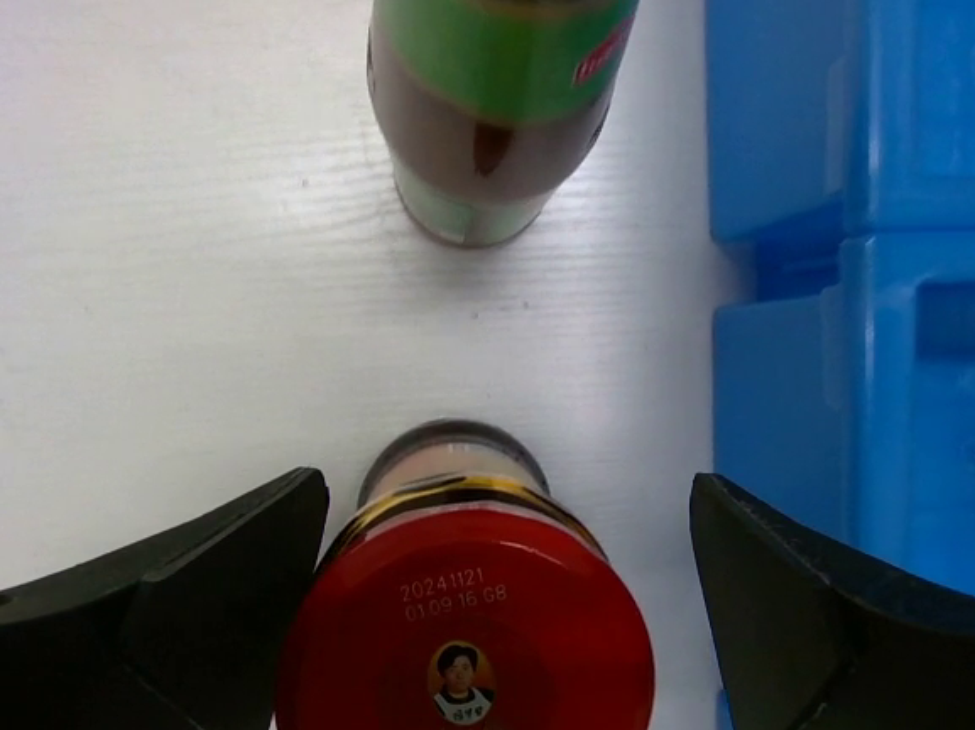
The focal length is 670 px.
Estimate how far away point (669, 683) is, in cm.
26.6
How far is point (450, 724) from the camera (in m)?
0.11
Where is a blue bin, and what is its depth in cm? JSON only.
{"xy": [869, 387], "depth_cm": 14.4}
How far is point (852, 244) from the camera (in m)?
0.14
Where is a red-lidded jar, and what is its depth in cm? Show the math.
Position in the image: (467, 666)
Endpoints: (299, 615), (639, 615)
Size in pixels = 639 − 299 = 340 px
Physical size ≈ 5.8 cm
Distance = focal length × physical size / size in pixels = 670 × 5.8 / 340 = 11.4 cm
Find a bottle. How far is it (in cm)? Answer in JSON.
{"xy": [490, 92], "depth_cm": 10.6}
